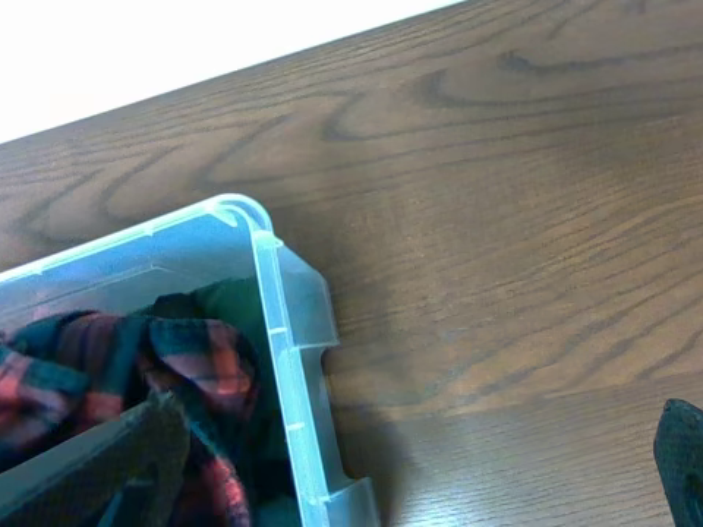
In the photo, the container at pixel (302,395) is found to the left of the gripper.
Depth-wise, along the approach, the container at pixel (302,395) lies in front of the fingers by 135mm.
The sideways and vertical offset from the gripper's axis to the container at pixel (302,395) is 66mm to the left and 105mm down.
